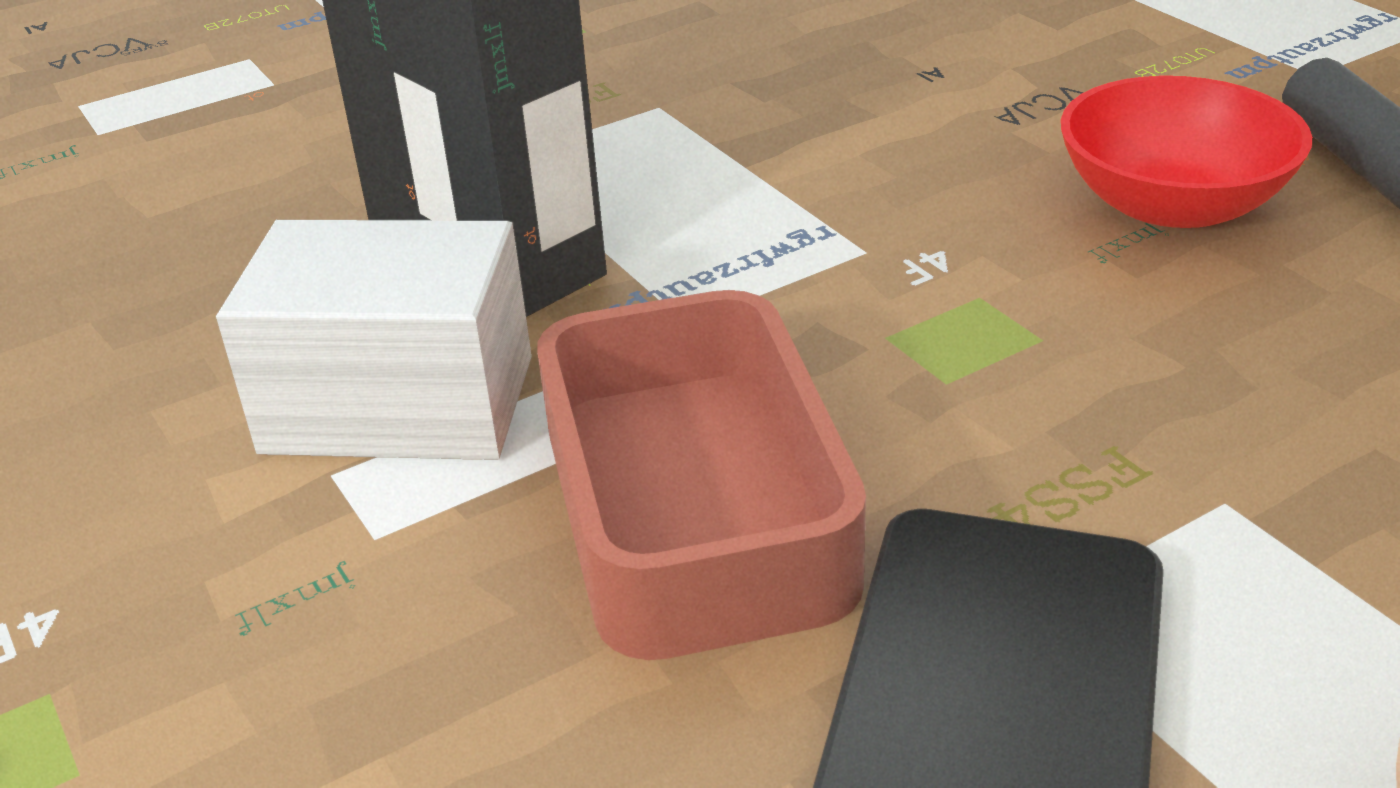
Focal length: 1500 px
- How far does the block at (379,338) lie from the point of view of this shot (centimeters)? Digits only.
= 39.7
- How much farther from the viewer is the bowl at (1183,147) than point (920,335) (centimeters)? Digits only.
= 7.1
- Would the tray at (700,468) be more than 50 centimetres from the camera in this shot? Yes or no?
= no
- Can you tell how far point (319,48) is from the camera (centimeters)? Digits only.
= 65.2
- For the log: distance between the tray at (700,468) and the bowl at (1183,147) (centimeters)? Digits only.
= 23.5
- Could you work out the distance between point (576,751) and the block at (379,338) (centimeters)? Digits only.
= 12.6
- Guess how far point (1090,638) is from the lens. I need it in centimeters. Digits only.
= 34.5
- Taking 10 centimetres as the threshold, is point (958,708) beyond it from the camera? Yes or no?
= yes
